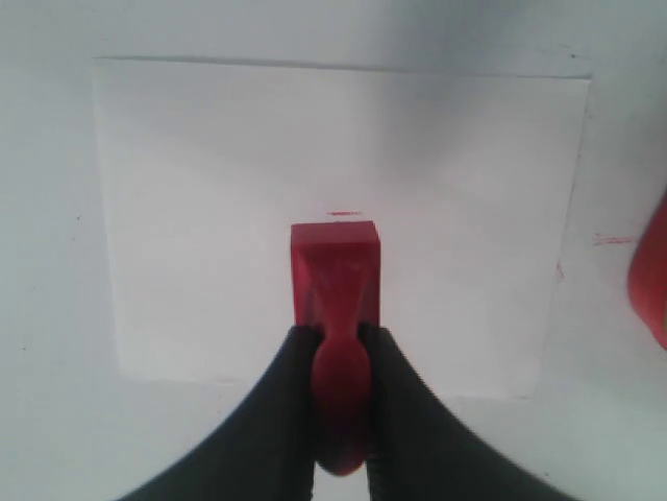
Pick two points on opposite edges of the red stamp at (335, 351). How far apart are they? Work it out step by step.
Actual size ≈ 5.3 cm
Edge pixels: (335, 222), (335, 474)
Size in pixels = 474 − 222 = 252 px
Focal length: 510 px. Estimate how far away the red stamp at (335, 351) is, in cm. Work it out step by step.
Distance = focal length × actual size / size in pixels = 510 × 5.3 / 252 = 10.7 cm
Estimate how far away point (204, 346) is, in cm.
17.9
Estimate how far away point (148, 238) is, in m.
0.169
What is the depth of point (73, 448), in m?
0.197
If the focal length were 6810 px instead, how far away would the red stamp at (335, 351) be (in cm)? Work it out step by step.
Distance = focal length × actual size / size in pixels = 6810 × 5.3 / 252 = 143.2 cm
